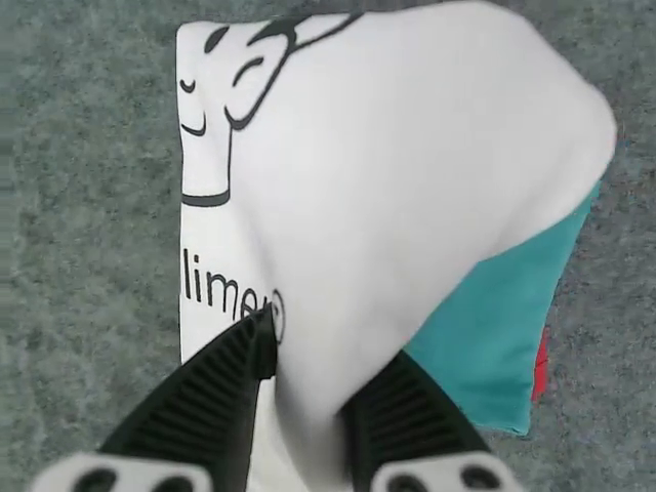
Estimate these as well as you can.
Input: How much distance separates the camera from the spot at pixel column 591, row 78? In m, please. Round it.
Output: 0.29 meters.
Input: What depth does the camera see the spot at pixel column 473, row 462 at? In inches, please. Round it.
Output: 3 inches.
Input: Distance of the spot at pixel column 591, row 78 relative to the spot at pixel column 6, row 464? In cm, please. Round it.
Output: 41 centimeters.
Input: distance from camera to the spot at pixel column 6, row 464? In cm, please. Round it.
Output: 25 centimeters.
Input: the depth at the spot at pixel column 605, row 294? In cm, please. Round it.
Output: 30 centimeters.
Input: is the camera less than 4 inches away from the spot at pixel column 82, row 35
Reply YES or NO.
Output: NO.
